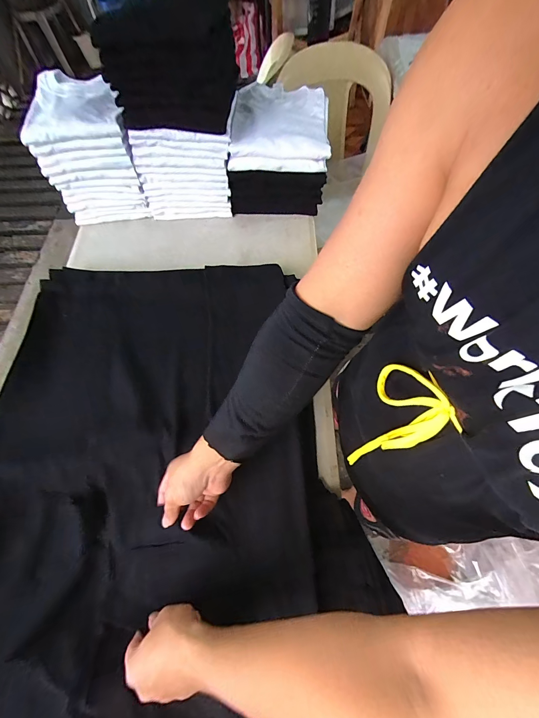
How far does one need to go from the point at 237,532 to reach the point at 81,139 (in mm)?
794

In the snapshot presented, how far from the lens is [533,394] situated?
157 millimetres

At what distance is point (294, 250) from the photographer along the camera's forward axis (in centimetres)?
73.7

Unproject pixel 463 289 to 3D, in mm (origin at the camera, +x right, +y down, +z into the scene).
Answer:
(119, -43, 182)

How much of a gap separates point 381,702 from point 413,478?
0.20 metres

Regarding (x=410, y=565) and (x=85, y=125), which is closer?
(x=85, y=125)

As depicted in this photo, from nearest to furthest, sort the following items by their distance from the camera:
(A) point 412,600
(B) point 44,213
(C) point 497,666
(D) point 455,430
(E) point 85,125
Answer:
(C) point 497,666 → (D) point 455,430 → (E) point 85,125 → (A) point 412,600 → (B) point 44,213

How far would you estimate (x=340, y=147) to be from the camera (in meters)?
1.30

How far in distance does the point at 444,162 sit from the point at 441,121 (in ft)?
0.07

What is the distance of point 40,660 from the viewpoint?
36.3 cm

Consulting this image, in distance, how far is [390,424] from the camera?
0.35 meters

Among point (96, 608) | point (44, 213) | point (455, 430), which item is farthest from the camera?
point (44, 213)

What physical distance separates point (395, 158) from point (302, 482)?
43.2 centimetres

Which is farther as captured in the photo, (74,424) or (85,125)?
(85,125)

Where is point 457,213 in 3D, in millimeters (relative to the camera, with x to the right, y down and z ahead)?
(109, -84, 171)

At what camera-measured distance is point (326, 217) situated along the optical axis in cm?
129.9

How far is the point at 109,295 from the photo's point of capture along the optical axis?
61.5cm

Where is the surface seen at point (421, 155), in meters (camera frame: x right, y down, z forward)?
(0.094, -0.126, 0.183)

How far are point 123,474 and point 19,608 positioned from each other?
201 millimetres

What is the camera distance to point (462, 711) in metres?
0.16

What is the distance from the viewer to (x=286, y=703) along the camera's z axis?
217 millimetres

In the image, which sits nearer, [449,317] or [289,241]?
[449,317]

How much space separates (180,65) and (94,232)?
16.83 inches
